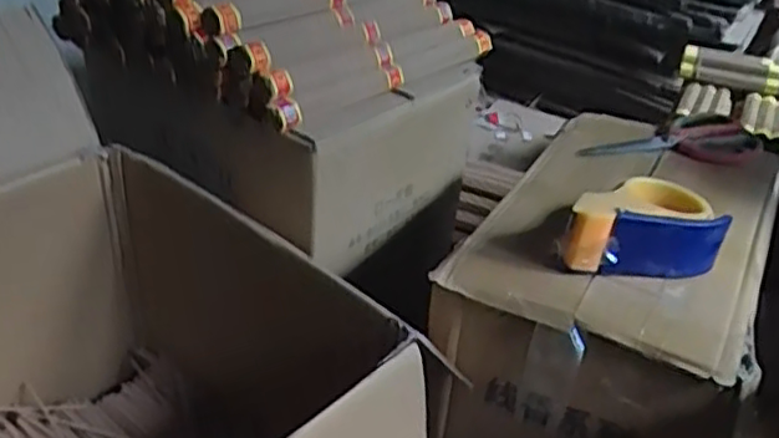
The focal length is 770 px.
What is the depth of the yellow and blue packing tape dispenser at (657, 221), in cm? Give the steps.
Opposite edges: (569, 221), (727, 231)
Actual span parallel to the image plane ≈ 14.6 cm
Apparent span = √((727 − 569)² + (231 − 221)²) = 158 px
Depth = focal length × actual span / apparent span = 770 × 14.6 / 158 = 71.2 cm
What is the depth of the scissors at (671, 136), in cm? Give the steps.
Opposite edges: (582, 148), (751, 158)
Actual span parallel to the image plane ≈ 19.7 cm
Apparent span = √((751 − 582)² + (158 − 148)²) = 169 px
Depth = focal length × actual span / apparent span = 770 × 19.7 / 169 = 89.8 cm
